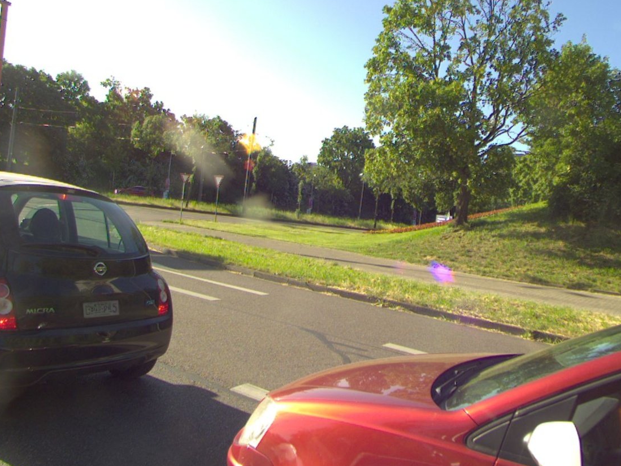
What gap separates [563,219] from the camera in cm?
2172

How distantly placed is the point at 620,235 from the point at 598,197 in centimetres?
184

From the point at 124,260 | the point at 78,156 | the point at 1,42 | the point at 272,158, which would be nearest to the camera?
the point at 124,260

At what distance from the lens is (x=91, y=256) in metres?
3.85

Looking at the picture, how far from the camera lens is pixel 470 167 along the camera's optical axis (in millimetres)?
19736

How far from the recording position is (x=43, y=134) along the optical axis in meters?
64.5

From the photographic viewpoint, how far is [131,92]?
77657 mm

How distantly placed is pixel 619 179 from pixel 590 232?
2350 mm

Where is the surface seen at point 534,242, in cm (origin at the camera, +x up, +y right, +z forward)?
(-33, 817, 2019)

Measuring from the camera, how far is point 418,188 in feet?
135

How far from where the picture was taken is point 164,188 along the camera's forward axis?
248ft

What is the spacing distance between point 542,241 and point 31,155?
66667mm

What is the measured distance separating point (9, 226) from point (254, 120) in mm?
46736

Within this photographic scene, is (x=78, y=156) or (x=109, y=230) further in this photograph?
(x=78, y=156)

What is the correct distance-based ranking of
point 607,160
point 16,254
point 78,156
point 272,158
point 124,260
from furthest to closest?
point 78,156 > point 272,158 > point 607,160 > point 124,260 > point 16,254

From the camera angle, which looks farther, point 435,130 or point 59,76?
point 59,76

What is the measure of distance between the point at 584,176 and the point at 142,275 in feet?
66.3

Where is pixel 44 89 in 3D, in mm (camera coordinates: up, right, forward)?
(16204, -31048, 65349)

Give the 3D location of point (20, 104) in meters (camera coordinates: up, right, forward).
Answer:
(13.75, -32.20, 62.14)

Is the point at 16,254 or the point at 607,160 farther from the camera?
the point at 607,160

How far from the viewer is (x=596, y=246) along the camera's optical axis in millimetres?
18810

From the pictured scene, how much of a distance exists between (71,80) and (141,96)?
30.1 ft

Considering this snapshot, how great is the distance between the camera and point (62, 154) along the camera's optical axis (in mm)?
71516
